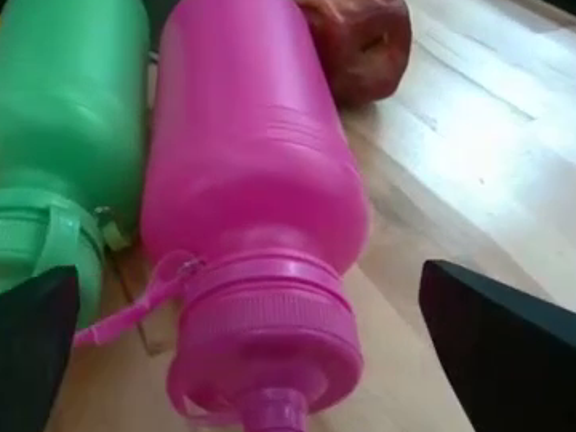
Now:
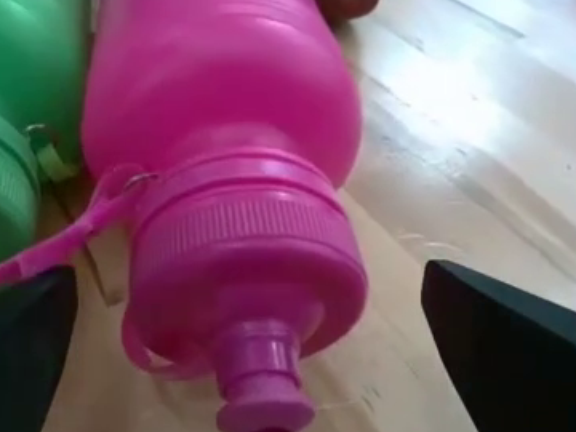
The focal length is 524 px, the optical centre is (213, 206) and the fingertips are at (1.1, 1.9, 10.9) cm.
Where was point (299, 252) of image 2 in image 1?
[310, 339]
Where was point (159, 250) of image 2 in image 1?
[202, 328]
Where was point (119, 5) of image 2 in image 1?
[171, 111]
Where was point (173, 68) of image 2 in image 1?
[217, 178]
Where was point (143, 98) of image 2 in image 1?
[192, 200]
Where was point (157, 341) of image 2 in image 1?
[196, 395]
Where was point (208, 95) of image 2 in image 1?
[243, 201]
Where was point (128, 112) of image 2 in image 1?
[180, 210]
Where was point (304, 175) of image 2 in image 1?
[317, 273]
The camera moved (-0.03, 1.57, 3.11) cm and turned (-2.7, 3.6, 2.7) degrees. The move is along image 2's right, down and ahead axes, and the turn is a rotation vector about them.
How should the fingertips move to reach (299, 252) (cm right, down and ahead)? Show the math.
Same point in image 1: (310, 339)
Lens distortion: small
With the camera's turn undone = (310, 339) rotated by (2.7, -3.6, -2.7) degrees = (281, 308)
Parallax in y = 308 - 252 = 56 px
Pixels from centre = 308 - 206 = 102 px
Depth = (focal length * move down - pixels from centre * move ahead) / parallax = (524 * 1.57 - 102 * 3.11) / 56 = (822.68 - 317.22) / 56 = 505.46 / 56 = 9.0 cm
Right of the camera = (x - centre x) * depth / focal length = (299 - 213) * 9.0 / 524 = 1.5 cm
Down from the camera = (y - centre y) * depth / focal length = (252 - 206) * 9.0 / 524 = 0.8 cm
From the fingertips = (right, down, depth) - fingertips = (1.5, 0.8, 9.0) - (1.1, 1.9, 10.9) = (0.4, -1.1, -1.9) cm
Would the fingertips close on that exact spot? maybe
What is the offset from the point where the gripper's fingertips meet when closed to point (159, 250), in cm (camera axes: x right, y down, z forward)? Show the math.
Same point in image 1: (202, 328)
Lens distortion: small
With the camera's turn undone = (202, 328) rotated by (2.7, -3.6, -2.7) degrees = (174, 304)
Parallax in y = 304 - 250 = 54 px
Pixels from centre = 304 - 206 = 98 px
Depth = (focal length * move down - pixels from centre * move ahead) / parallax = (524 * 1.57 - 98 * 3.11) / 54 = (822.68 - 304.78) / 54 = 517.9 / 54 = 9.6 cm
Right of the camera = (x - centre x) * depth / focal length = (159 - 213) * 9.6 / 524 = -1.0 cm
Down from the camera = (y - centre y) * depth / focal length = (250 - 206) * 9.6 / 524 = 0.8 cm
From the fingertips = (right, down, depth) - fingertips = (-1.0, 0.8, 9.6) - (1.1, 1.9, 10.9) = (-2.1, -1.1, -1.3) cm
Would the fingertips close on that exact spot? maybe
